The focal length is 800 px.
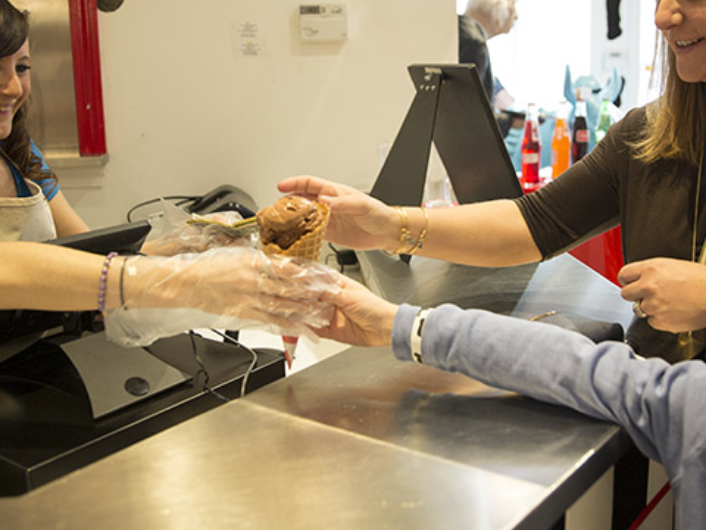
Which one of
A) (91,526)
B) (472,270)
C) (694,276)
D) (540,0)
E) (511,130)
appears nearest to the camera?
(91,526)

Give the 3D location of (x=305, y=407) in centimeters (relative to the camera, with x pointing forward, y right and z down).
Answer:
(122, -7, 21)

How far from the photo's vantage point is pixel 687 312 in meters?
1.31

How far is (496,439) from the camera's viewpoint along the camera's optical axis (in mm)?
1091

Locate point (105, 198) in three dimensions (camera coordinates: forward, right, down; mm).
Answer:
(3694, -1103, -305)

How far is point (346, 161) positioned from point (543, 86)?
123 inches

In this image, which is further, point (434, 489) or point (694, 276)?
point (694, 276)

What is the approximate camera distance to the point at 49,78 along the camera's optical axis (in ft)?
12.0

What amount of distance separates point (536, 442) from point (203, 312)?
1.82 feet

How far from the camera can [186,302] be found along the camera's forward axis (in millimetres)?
1299

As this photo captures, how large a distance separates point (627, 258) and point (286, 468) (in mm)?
928

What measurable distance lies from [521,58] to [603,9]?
715mm

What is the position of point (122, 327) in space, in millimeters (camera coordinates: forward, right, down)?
(1272, -350, 94)

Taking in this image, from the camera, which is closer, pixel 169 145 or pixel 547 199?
pixel 547 199

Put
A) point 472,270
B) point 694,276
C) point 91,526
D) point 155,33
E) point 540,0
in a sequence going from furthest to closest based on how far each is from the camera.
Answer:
point 540,0, point 155,33, point 472,270, point 694,276, point 91,526

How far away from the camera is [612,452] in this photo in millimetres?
1084

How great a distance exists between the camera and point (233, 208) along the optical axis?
321 centimetres

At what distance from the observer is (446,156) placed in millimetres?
2333

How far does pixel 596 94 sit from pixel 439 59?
77.5 inches

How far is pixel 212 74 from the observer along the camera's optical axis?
3575 mm

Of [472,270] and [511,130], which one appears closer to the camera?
[472,270]

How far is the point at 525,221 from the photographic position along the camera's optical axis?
1796 millimetres

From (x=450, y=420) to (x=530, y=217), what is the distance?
77cm
